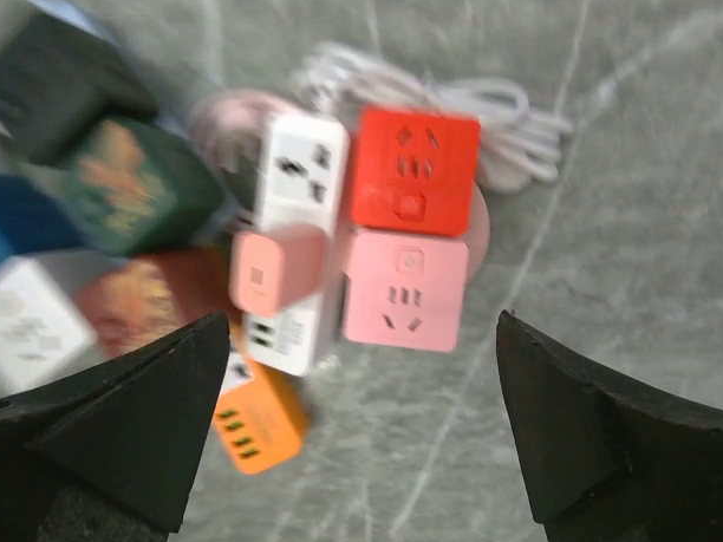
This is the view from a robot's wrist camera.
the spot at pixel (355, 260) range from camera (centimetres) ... 24
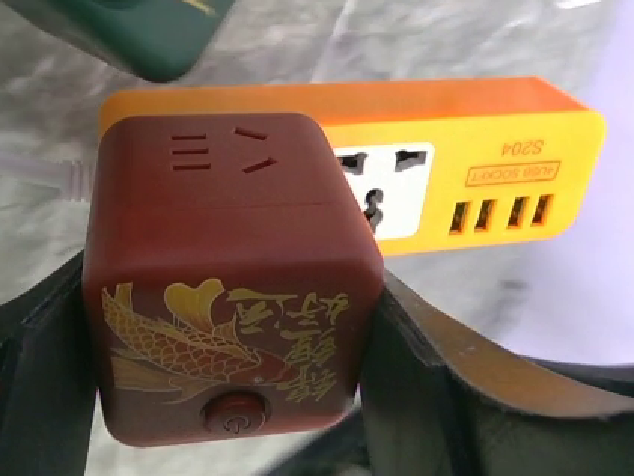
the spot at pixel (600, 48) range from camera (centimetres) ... 58
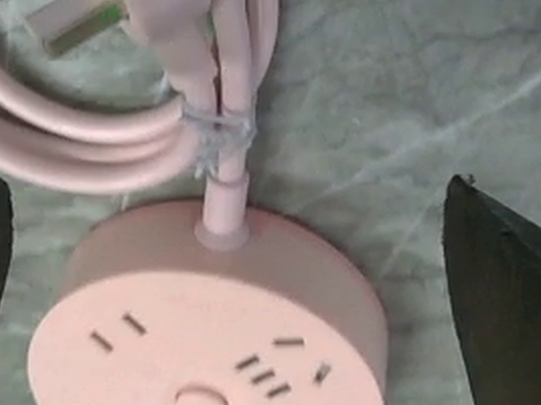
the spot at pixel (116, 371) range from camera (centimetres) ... 22
